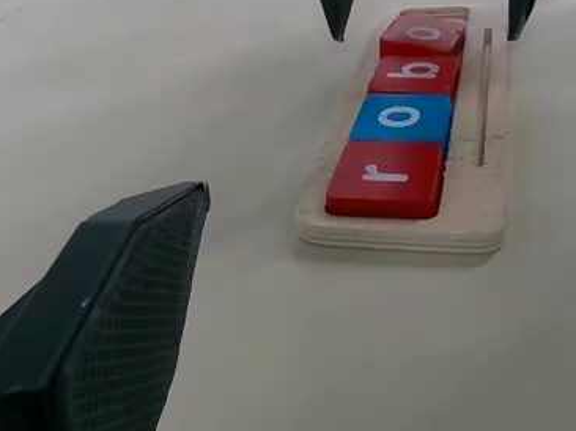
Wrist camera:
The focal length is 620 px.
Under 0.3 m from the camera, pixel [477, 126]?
yes
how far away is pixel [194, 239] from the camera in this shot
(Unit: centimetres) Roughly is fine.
10 cm
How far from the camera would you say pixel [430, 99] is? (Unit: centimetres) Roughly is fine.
21 cm
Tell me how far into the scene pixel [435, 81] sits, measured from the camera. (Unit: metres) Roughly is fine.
0.22 m
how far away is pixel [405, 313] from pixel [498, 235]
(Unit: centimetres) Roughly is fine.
3 cm
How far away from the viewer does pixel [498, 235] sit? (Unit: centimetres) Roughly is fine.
16 cm
